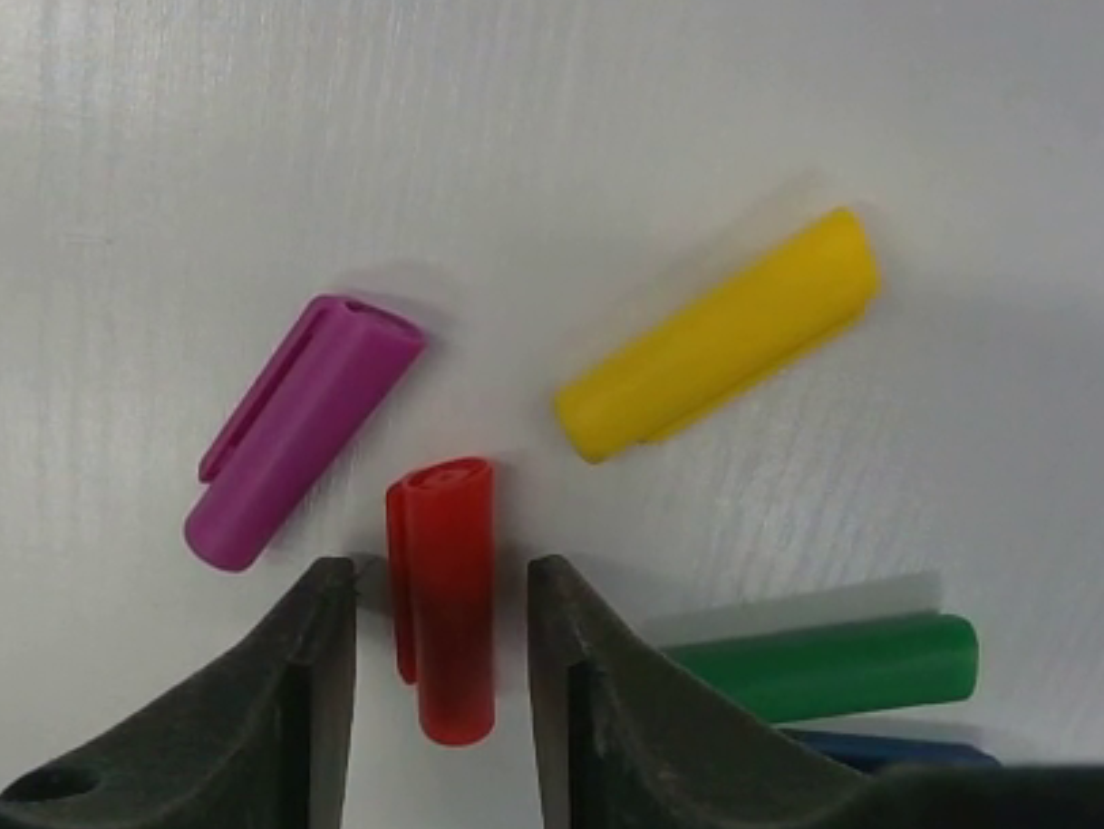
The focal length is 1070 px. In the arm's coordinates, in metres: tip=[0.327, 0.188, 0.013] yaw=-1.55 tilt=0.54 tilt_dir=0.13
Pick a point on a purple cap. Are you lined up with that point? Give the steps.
Purple cap: pixel (341, 357)
Spot straight below the gripper: (439, 578)
Gap right in the image ≈ -0.010 m
Gap up in the image ≈ 0.033 m
Image right, in the arm's axes = (cos(yaw), sin(yaw)) = (cos(-1.55), sin(-1.55)) = (0.021, -1.000)
Image up, in the arm's axes = (-sin(yaw), cos(yaw)) = (1.000, 0.021)
Move = gap right × image right + gap up × image up = -0.010 × (0.021, -1.000) + 0.033 × (1.000, 0.021) = (0.033, 0.011) m
Target = tip + move = (0.327, 0.188) + (0.033, 0.011) = (0.360, 0.199) m
Length of the move = √(0.033² + 0.011²) = 0.035 m
Lined up (within 0.02 m)? 0.035 ≥ 0.02, so no
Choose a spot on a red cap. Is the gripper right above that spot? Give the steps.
Red cap: pixel (444, 504)
Spot straight below the gripper: (439, 578)
Gap right in the image ≈ 0.001 m
Gap up in the image ≈ 0.014 m
Image right, in the arm's axes = (cos(yaw), sin(yaw)) = (cos(-1.55), sin(-1.55)) = (0.021, -1.000)
Image up, in the arm's axes = (-sin(yaw), cos(yaw)) = (1.000, 0.021)
Move = gap right × image right + gap up × image up = 0.001 × (0.021, -1.000) + 0.014 × (1.000, 0.021) = (0.014, -0.001) m
Target = tip + move = (0.327, 0.188) + (0.014, -0.001) = (0.341, 0.187) m
Length of the move = √(0.014² + (-0.001)²) = 0.014 m
Lined up (within 0.02 m)? 0.014 < 0.02, so yes
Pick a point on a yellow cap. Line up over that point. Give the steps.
Yellow cap: pixel (806, 289)
Spot straight below the gripper: (439, 578)
Gap right in the image ≈ 0.045 m
Gap up in the image ≈ 0.042 m
Image right, in the arm's axes = (cos(yaw), sin(yaw)) = (cos(-1.55), sin(-1.55)) = (0.021, -1.000)
Image up, in the arm's axes = (-sin(yaw), cos(yaw)) = (1.000, 0.021)
Move = gap right × image right + gap up × image up = 0.045 × (0.021, -1.000) + 0.042 × (1.000, 0.021) = (0.043, -0.044) m
Target = tip + move = (0.327, 0.188) + (0.043, -0.044) = (0.370, 0.144) m
Length of the move = √(0.043² + (-0.044)²) = 0.062 m
Lined up before the move (within 0.02 m)? 0.062 ≥ 0.02, so no
